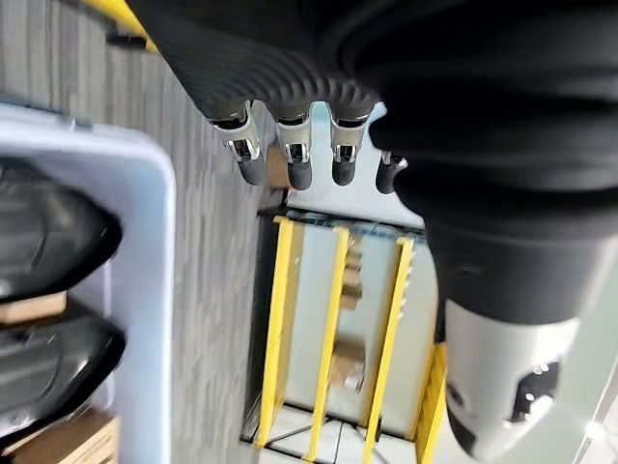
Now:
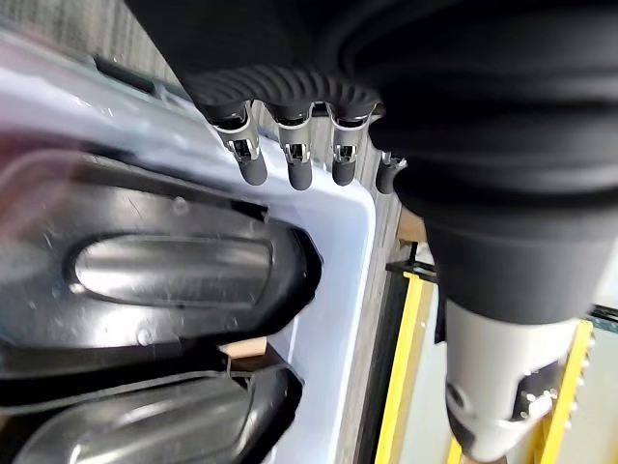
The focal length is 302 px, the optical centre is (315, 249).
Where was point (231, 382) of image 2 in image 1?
[31, 344]
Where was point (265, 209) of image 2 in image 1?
[31, 166]
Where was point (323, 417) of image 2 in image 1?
[154, 356]
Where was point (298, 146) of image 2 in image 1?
on the gripper
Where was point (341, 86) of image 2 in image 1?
on the gripper
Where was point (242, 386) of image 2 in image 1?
[48, 346]
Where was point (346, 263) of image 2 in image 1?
[155, 215]
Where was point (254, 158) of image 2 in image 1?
on the gripper
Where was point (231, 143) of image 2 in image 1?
on the gripper
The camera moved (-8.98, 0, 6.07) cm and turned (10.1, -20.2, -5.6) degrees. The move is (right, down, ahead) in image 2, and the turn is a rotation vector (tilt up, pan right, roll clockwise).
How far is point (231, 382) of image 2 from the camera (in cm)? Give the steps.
Same point in image 1: (31, 344)
Lens distortion: small
With the camera's turn undone = (31, 344) rotated by (-10.1, 20.2, 5.6) degrees = (169, 358)
Parallax in x = 169 - 231 = -62 px
Pixels from centre = 169 - 315 = -146 px
Depth = (focal length * move right - pixels from centre * move ahead) / parallax = (302 * (-8.98) - (-146) * 6.07) / (-62) = (-2711.96 - (-886.22)) / (-62) = -1825.74 / (-62) = 29.4 cm
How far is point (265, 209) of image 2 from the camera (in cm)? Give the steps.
Same point in image 1: (31, 166)
Lens distortion: small
With the camera's turn undone = (31, 166) rotated by (-10.1, 20.2, 5.6) degrees = (196, 216)
Parallax in x = 196 - 265 = -69 px
Pixels from centre = 196 - 315 = -119 px
Depth = (focal length * move right - pixels from centre * move ahead) / parallax = (302 * (-8.98) - (-119) * 6.07) / (-69) = (-2711.96 - (-722.33)) / (-69) = -1989.63 / (-69) = 28.8 cm
